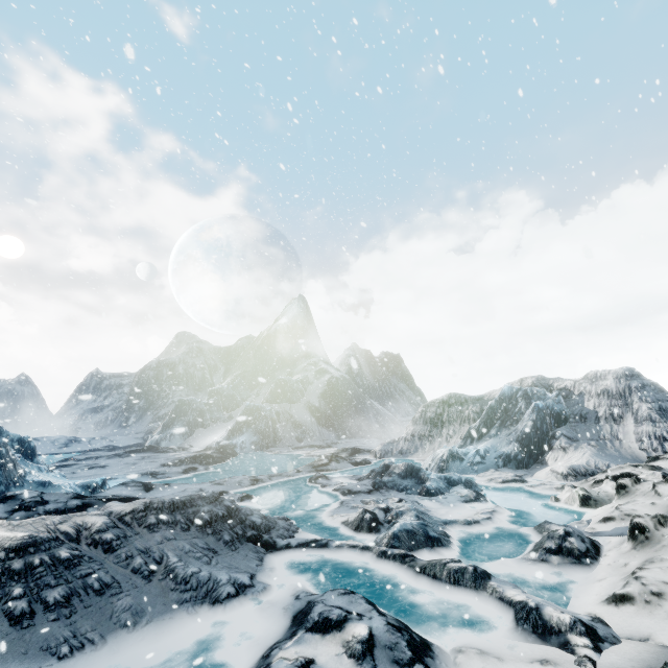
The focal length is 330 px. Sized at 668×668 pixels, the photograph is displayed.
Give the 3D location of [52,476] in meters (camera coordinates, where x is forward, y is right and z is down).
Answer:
(18.17, -15.30, 7.75)

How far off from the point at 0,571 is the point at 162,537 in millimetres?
2898

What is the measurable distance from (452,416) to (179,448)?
3275 cm

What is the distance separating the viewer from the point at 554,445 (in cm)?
1920

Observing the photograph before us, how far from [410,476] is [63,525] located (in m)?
12.8

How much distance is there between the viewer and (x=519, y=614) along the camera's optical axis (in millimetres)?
5516

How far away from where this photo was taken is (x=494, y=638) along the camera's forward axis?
5309mm

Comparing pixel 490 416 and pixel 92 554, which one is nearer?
pixel 92 554

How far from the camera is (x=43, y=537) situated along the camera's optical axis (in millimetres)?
6914

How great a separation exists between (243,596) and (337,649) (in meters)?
2.82

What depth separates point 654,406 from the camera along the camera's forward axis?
59.7 feet

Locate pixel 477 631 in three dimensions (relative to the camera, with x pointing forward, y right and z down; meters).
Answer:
(5.57, 2.40, 4.97)

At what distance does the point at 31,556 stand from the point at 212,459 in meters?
25.1

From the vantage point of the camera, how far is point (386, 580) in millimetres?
7527

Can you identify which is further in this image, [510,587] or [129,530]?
[129,530]

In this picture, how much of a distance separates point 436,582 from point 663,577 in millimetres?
3814

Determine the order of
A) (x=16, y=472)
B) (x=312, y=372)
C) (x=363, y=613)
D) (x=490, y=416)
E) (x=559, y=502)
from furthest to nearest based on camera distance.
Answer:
1. (x=312, y=372)
2. (x=490, y=416)
3. (x=16, y=472)
4. (x=559, y=502)
5. (x=363, y=613)

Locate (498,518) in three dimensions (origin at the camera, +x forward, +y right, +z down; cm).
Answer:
(1093, 538, 603)

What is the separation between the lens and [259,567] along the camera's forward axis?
7.88 meters

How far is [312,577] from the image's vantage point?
25.5ft

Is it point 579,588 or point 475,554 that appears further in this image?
point 475,554

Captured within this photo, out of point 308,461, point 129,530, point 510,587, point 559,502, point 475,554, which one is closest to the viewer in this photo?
point 510,587

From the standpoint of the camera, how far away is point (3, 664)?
4855 millimetres
